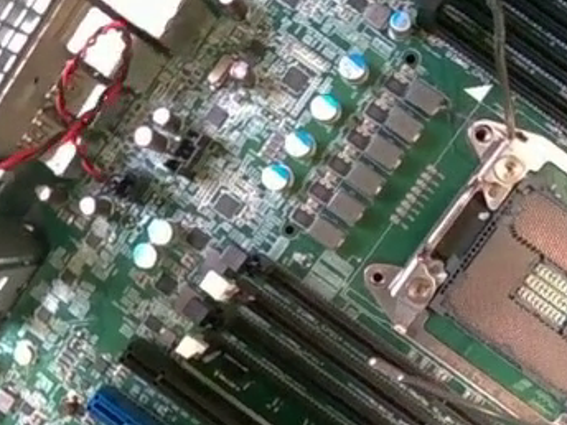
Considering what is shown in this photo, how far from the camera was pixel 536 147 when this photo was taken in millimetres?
199

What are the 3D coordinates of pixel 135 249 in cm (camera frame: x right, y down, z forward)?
(-4.7, 1.2, 21.4)

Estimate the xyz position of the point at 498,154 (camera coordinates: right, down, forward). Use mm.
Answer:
(66, -18, 197)

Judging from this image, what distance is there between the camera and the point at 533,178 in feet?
0.652

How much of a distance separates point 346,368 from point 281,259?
0.041 m

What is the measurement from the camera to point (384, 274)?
20.8 centimetres

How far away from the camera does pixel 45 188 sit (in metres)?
0.215

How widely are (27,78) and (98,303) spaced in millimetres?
76

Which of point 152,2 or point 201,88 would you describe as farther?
point 201,88

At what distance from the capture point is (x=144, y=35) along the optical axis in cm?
19.8

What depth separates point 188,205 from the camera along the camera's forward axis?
8.65 inches

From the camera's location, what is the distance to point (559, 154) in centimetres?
19.8

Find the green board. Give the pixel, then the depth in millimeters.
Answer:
[305,163], 213 millimeters

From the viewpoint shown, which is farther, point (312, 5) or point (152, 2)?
point (312, 5)

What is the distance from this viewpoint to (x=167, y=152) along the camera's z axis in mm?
220

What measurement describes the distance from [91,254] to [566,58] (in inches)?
6.53

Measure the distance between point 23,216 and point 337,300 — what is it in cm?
11.1
